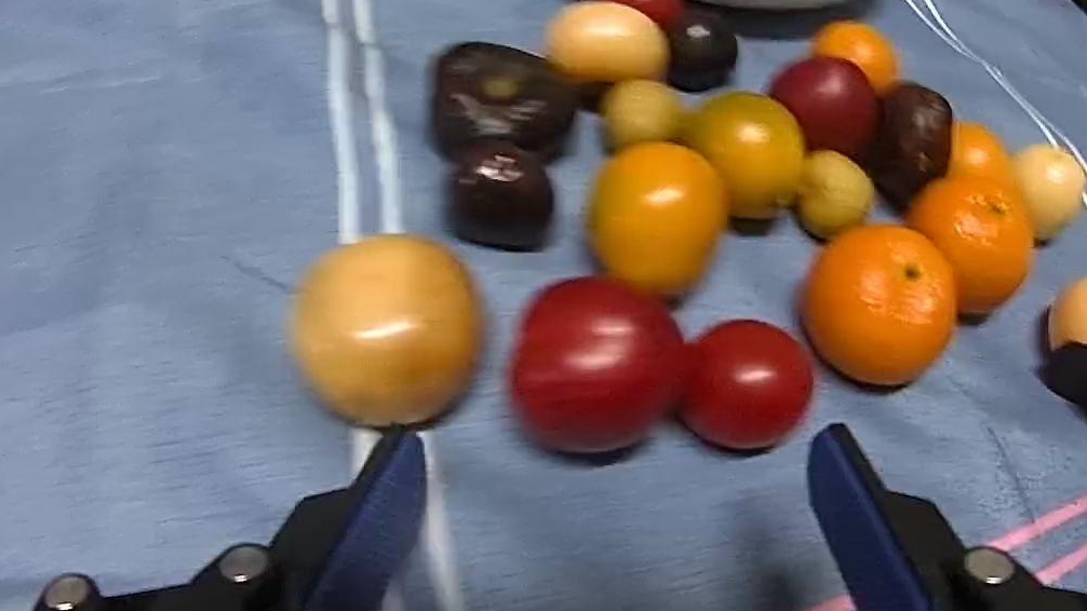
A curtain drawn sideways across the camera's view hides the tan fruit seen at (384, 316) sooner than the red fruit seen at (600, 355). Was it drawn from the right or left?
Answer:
Left
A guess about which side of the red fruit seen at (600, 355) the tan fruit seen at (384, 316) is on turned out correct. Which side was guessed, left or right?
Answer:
Left
